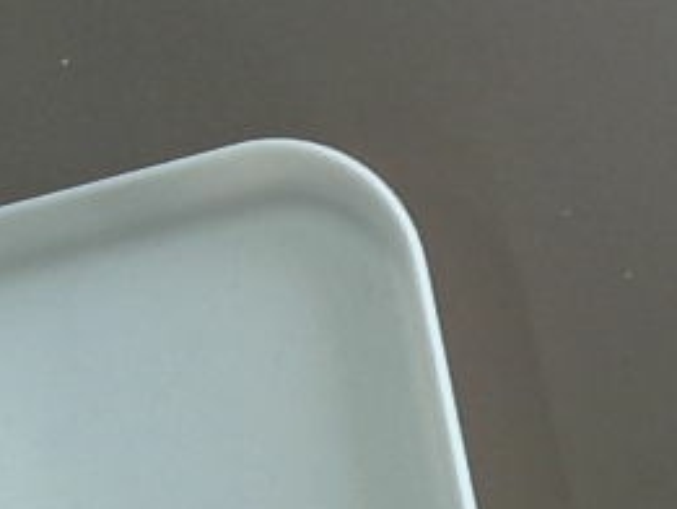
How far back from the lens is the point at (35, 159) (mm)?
294 mm.

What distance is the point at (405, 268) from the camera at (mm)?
257 mm.

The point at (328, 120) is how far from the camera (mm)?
272 mm.

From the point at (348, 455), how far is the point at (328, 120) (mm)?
74 mm.

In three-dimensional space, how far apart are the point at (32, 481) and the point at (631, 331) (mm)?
136 mm.

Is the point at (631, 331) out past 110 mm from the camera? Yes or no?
Yes.

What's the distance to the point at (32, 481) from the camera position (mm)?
277 mm.

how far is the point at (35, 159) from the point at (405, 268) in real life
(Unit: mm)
94 mm.

